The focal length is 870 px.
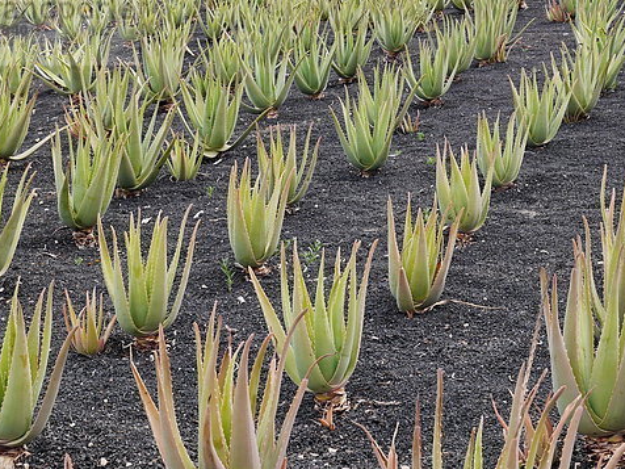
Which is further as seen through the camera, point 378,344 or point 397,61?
point 397,61

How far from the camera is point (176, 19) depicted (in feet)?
19.5

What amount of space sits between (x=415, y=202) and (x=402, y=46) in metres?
2.06

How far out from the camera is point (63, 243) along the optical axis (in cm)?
258

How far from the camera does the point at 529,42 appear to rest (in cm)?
490

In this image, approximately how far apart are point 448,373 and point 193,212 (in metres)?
1.24

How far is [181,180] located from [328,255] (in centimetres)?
83

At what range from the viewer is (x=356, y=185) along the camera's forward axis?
296cm

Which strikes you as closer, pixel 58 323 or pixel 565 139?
pixel 58 323

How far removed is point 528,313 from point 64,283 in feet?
3.96

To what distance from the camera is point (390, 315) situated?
2.08 metres

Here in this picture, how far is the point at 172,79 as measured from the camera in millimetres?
3755

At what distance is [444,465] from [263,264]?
90cm

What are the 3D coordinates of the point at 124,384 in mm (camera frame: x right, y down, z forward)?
(-401, 319, 1854)

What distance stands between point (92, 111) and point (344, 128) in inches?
41.7

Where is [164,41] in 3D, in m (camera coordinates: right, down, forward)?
(-0.64, -0.83, 3.75)

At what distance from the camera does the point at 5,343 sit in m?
1.52

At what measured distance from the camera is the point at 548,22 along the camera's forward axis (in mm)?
5462

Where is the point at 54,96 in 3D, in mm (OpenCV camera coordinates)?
(-1342, -718, 4537)

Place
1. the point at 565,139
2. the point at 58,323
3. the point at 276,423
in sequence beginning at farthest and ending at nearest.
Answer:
the point at 565,139 > the point at 58,323 > the point at 276,423

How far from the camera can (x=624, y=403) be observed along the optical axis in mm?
1387

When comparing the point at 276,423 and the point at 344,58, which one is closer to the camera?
the point at 276,423

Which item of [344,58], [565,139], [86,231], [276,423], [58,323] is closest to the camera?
[276,423]
